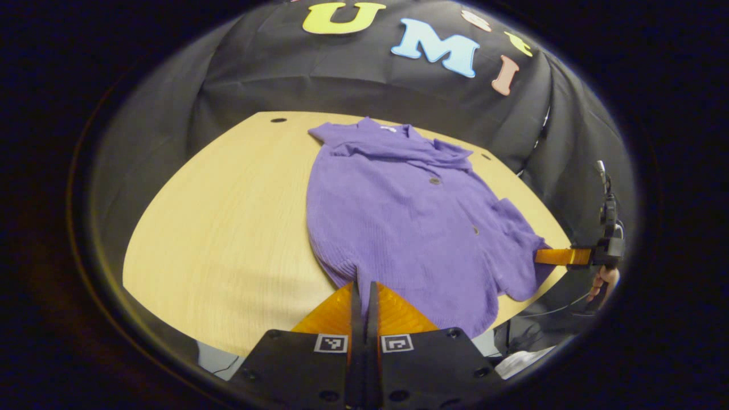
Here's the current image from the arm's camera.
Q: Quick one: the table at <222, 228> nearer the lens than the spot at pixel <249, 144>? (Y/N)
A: Y.
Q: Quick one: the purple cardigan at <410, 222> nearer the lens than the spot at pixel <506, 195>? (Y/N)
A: Y.
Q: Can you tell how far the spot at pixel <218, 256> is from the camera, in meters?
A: 0.172
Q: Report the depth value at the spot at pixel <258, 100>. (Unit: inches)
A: 23.5
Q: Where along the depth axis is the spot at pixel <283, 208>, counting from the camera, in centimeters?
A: 25.2
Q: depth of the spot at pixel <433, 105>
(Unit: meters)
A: 0.648
